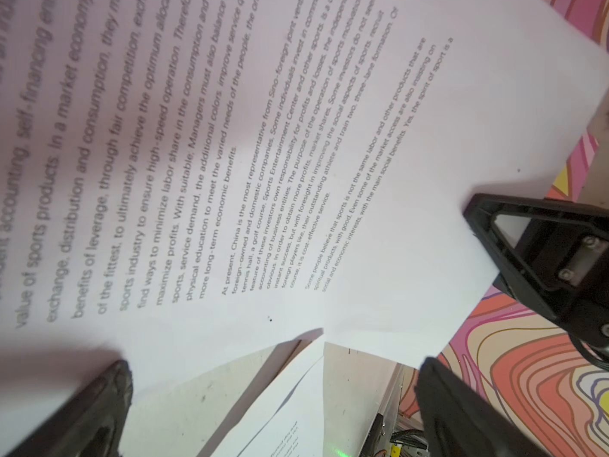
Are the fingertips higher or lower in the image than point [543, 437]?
higher

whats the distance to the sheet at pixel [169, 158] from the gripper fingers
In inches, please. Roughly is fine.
3 in

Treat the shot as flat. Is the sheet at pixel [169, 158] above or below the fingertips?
above

